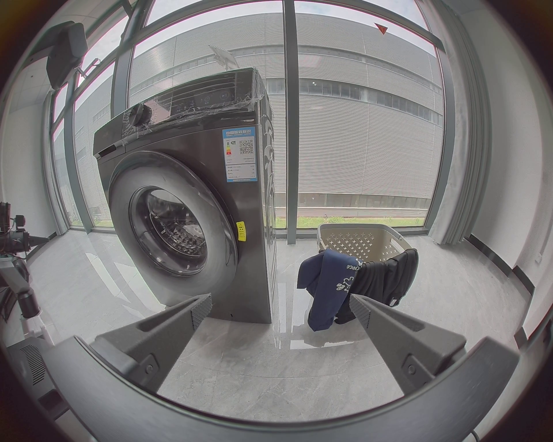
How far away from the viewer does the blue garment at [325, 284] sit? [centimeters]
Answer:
About 45.7 centimeters from the camera.
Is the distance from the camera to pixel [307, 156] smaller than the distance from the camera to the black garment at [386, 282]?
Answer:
No
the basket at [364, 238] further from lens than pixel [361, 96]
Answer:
No
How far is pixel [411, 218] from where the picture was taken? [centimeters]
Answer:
Estimated at 120.7 centimeters.
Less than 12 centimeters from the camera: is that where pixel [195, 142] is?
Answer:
No
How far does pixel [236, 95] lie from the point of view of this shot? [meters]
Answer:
Roughly 0.224 meters.
